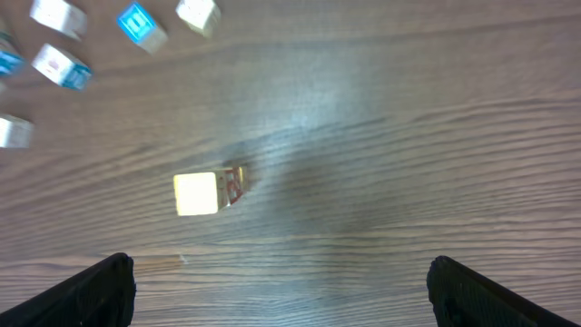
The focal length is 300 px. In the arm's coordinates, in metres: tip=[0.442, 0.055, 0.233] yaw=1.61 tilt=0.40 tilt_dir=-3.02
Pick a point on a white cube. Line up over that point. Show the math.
White cube: at (16, 128)
Going straight down, the gripper lands at: (296, 187)
Gap right in the image ~ -0.310 m
Gap up in the image ~ 0.065 m
Image right, in the arm's axes = (cos(yaw), sin(yaw)) = (cos(1.61), sin(1.61)) = (-0.039, 0.999)
Image up, in the arm's axes = (-sin(yaw), cos(yaw)) = (-0.999, -0.039)
Move = gap right * image right + gap up * image up = -0.310 * (-0.039, 0.999) + 0.065 * (-0.999, -0.039) = (-0.053, -0.312) m
Target = tip + move = (0.442, 0.055) + (-0.053, -0.312) = (0.389, -0.257) m
Length of the move = sqrt((-0.053)**2 + (-0.312)**2) = 0.316 m
Lined up already (within 0.02 m)? 0.316 >= 0.02, so no
